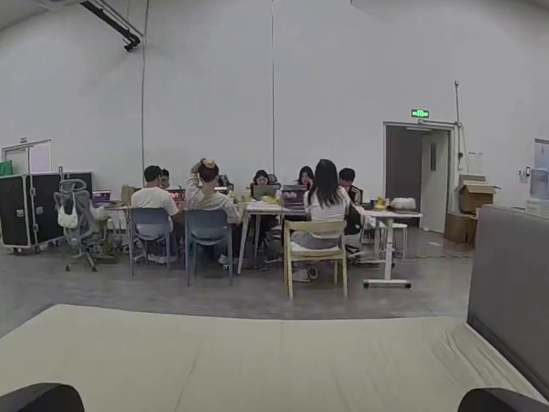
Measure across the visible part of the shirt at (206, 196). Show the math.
Actual size ~ 53.2 cm
Edges: (186, 190), (237, 206)
Apparent size = sqrt((237 - 186)**2 + (206 - 190)**2) = 53 px
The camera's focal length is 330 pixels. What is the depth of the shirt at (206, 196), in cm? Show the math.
Distance from the camera = focal length * actual size / apparent size = 330 * 53.2 / 53 = 331.2 cm
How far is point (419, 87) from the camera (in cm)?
554.4
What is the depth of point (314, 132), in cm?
581.4
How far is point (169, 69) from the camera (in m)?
5.736
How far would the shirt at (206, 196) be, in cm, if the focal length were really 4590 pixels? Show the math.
Distance from the camera = focal length * actual size / apparent size = 4590 * 53.2 / 53 = 4607.3 cm
